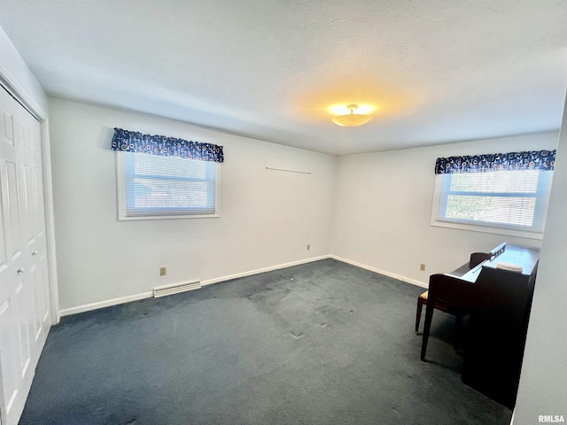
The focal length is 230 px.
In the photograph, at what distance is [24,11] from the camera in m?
1.14

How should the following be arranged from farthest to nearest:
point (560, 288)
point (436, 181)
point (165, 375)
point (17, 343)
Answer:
point (436, 181) > point (165, 375) > point (17, 343) > point (560, 288)

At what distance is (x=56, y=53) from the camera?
1506mm

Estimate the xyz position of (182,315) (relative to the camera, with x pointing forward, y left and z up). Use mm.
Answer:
(2627, 1148, -1178)

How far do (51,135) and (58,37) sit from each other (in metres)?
1.48

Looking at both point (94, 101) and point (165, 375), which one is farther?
point (94, 101)

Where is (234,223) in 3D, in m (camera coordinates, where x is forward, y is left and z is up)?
(3.71, 0.79, -0.18)

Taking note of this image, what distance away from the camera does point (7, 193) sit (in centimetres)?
136

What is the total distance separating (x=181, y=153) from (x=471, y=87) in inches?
120

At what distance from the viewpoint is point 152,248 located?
118 inches

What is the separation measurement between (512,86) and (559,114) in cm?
99

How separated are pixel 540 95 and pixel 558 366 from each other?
1905 millimetres

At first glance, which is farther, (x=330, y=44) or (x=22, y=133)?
(x=22, y=133)

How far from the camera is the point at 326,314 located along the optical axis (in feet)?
9.08

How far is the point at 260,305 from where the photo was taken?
2947mm

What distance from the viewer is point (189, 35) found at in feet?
4.18

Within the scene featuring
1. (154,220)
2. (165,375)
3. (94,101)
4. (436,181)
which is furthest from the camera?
(436,181)

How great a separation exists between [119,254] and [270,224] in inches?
88.3

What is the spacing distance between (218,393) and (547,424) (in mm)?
1884

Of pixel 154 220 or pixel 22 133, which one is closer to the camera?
pixel 22 133

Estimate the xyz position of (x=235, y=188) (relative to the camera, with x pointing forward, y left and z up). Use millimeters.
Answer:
(3648, 766, 386)

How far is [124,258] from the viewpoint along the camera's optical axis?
2826 mm

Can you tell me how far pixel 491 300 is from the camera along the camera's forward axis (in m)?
1.76
